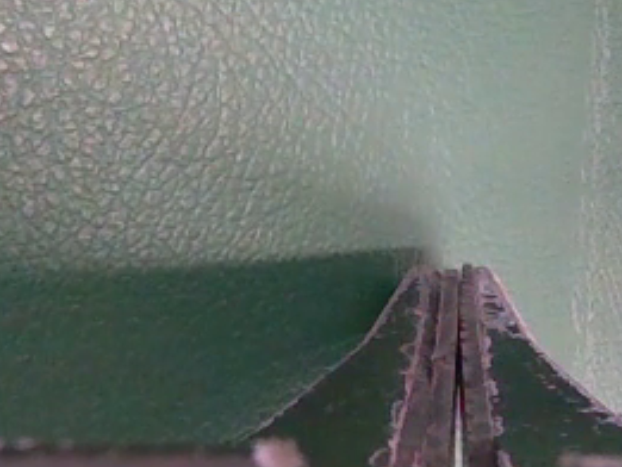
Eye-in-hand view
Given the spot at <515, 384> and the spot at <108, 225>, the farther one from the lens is the spot at <108, 225>.
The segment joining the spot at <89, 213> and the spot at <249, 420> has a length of 3.7 centimeters.
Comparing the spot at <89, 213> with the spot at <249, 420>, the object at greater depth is the spot at <89, 213>.
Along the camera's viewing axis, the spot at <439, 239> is 14.9 centimeters out.
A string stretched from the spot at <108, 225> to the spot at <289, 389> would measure 3.3 centimeters.
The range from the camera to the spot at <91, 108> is 10.9 centimeters.
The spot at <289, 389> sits 9.4 centimeters from the camera.
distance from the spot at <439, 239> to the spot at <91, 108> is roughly 6.2 centimeters
